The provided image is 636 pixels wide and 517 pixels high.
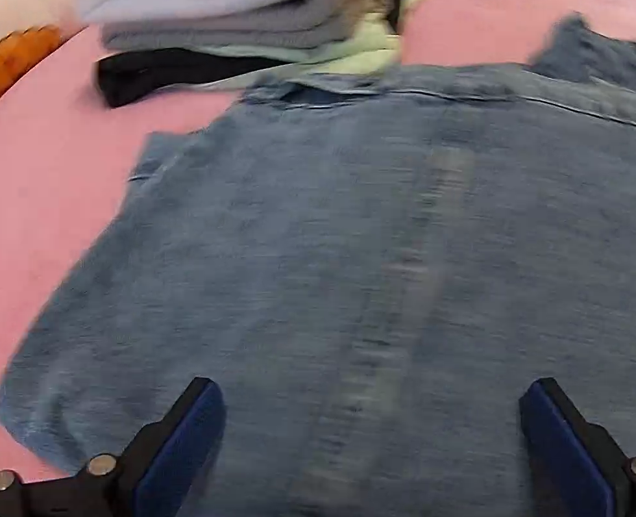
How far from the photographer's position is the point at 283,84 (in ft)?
0.782

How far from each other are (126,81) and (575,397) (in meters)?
0.380

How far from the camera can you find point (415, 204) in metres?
0.151

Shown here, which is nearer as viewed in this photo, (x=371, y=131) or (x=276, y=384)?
(x=276, y=384)

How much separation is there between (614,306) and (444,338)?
0.212 ft

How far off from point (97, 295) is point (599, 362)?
194mm

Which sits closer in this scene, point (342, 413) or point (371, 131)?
point (342, 413)

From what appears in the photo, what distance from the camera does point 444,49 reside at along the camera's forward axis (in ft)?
0.940

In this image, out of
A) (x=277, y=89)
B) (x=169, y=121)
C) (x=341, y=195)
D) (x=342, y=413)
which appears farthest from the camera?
(x=169, y=121)

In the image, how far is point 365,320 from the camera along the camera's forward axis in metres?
0.126

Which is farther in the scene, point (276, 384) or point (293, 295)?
point (293, 295)

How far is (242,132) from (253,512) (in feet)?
0.632

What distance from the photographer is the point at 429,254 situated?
13.6 cm

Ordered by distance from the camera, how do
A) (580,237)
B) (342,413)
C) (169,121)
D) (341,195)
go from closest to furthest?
(342,413), (580,237), (341,195), (169,121)

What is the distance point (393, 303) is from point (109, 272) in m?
0.123

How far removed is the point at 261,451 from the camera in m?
0.105

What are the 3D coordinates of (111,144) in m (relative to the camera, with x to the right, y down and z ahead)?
(-0.160, -0.087, 0.270)

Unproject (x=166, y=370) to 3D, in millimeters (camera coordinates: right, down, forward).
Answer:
(-57, 40, 137)

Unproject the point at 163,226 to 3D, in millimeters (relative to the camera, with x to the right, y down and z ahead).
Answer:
(-74, -15, 181)

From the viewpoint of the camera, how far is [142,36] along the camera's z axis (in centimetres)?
29.1

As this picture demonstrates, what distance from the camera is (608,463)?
59 millimetres

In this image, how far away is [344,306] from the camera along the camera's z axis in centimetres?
13.1

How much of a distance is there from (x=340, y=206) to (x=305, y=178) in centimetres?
3.0
